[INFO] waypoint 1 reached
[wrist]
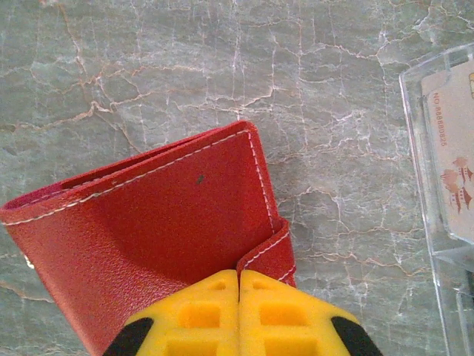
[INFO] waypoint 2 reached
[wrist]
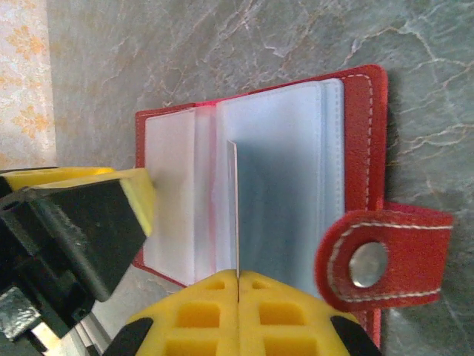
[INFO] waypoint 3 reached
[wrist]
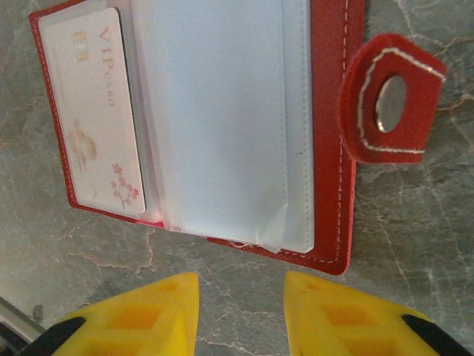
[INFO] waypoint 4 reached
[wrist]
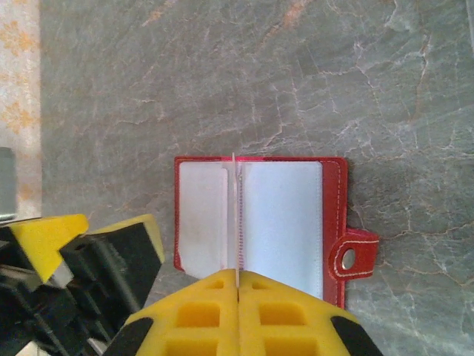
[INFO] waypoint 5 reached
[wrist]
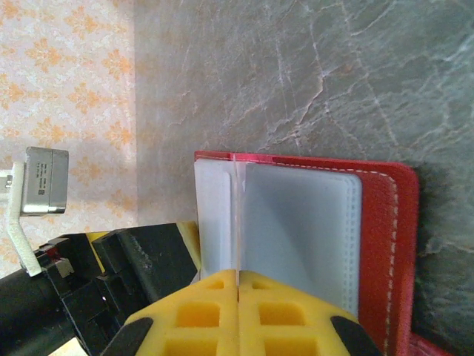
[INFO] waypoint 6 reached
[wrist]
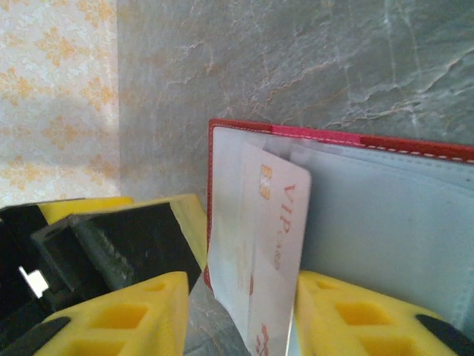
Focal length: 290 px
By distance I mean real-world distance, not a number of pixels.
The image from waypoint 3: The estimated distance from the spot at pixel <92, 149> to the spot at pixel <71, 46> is 1.8 inches.
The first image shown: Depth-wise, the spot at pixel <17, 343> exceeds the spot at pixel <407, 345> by 1.1 inches.
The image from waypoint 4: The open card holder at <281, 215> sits 7.1 inches from the camera.
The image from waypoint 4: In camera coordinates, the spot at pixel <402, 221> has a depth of 5.9 inches.
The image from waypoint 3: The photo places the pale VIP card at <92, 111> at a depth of 5.2 inches.
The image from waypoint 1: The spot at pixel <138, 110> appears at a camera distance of 6.7 inches.
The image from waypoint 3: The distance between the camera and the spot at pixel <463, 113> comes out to 2.9 inches.
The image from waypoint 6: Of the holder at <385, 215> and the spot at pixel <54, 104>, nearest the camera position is the holder at <385, 215>.
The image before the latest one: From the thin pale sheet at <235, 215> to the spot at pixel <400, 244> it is 3.5 inches.
